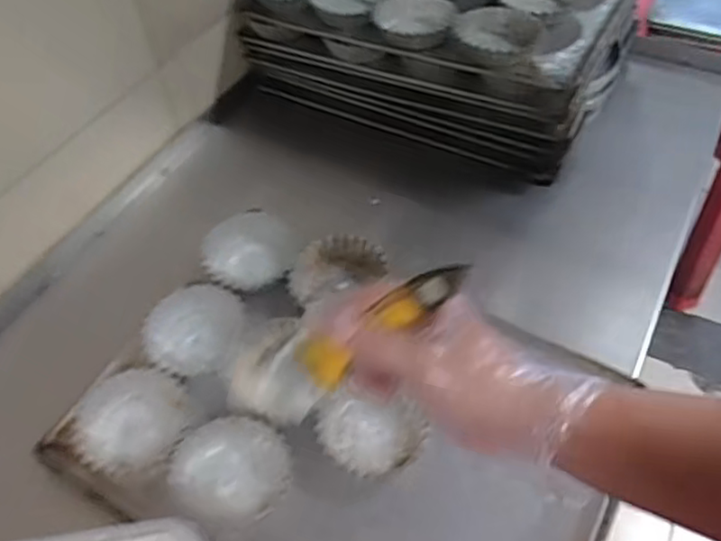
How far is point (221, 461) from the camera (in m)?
0.540
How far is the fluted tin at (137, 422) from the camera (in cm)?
59.9
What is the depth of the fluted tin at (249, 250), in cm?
71.0
